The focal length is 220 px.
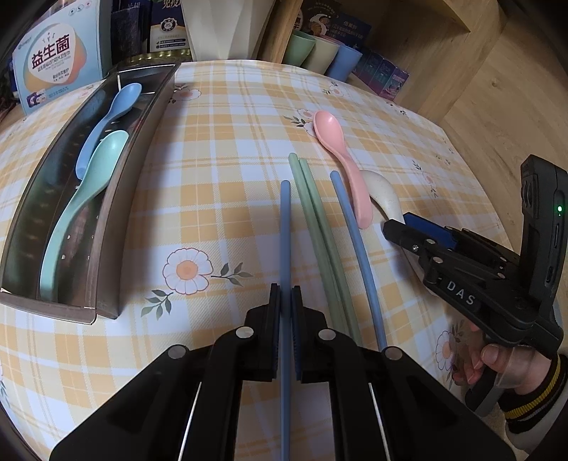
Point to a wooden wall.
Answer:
(497, 81)

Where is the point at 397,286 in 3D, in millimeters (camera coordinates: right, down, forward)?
(94, 42, 158)

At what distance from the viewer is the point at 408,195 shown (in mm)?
224

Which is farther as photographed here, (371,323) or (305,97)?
(305,97)

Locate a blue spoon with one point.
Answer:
(109,116)

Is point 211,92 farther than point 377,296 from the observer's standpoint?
Yes

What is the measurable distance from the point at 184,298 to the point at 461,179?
20.35 inches

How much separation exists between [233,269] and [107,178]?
0.12m

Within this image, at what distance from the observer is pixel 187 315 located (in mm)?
110

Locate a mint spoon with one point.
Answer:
[82, 199]

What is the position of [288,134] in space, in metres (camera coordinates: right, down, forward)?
(0.006, -0.107, 0.213)

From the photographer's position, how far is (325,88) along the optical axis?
319 millimetres

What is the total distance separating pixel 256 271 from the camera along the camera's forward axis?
0.440 ft

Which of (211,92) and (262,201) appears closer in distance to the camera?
(262,201)

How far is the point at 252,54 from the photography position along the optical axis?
30.1cm

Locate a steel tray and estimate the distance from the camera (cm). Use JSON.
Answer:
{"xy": [117, 220], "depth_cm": 10.1}

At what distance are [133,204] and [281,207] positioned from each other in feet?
0.37

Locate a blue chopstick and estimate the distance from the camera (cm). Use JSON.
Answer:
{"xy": [284, 231], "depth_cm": 15.3}

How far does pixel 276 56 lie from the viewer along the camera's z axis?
0.28 m

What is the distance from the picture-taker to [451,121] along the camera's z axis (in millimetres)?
445

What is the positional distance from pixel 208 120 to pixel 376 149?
0.21 meters

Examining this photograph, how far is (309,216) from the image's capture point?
6.46 inches
